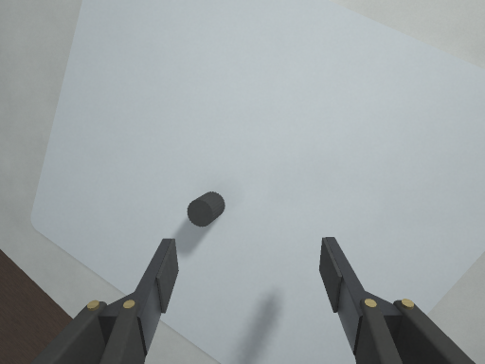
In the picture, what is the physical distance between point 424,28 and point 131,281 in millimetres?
298

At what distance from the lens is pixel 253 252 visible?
0.239m

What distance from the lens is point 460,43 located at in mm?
171

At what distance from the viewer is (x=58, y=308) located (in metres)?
1.612

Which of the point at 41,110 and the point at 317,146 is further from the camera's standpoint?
the point at 41,110

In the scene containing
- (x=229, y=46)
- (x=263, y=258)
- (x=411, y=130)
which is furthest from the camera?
(x=263, y=258)

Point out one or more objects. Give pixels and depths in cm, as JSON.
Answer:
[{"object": "cap", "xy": [206, 209], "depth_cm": 21.7}]

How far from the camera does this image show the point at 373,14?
0.593 ft

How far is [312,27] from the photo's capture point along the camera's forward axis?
0.629 feet

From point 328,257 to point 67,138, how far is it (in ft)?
0.802

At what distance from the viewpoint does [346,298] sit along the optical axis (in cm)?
13.8

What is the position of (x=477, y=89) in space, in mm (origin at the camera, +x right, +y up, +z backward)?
(133, 52, -172)

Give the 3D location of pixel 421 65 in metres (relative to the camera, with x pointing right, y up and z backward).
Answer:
(0.104, 0.068, -0.178)

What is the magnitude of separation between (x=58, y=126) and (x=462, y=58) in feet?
1.009

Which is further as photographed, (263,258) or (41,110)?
(41,110)

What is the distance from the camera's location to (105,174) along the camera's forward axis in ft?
0.880

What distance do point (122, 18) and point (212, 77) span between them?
86 mm

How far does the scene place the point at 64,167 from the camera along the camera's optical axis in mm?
282
